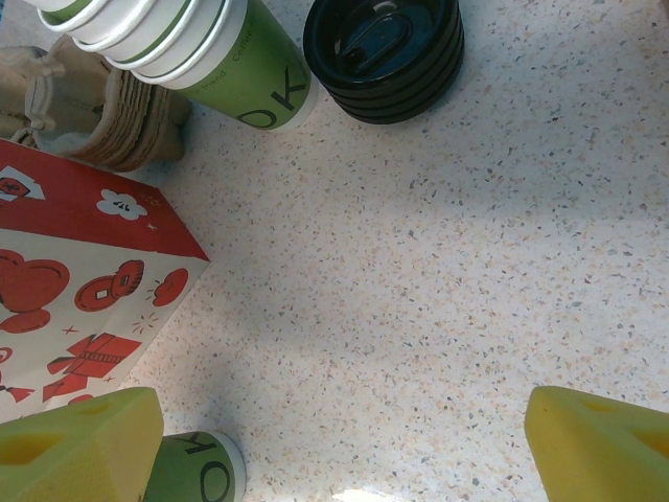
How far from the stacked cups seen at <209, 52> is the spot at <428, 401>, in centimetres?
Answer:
23.0 cm
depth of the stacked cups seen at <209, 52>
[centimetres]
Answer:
22.0 cm
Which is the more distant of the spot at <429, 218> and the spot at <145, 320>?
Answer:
the spot at <145, 320>
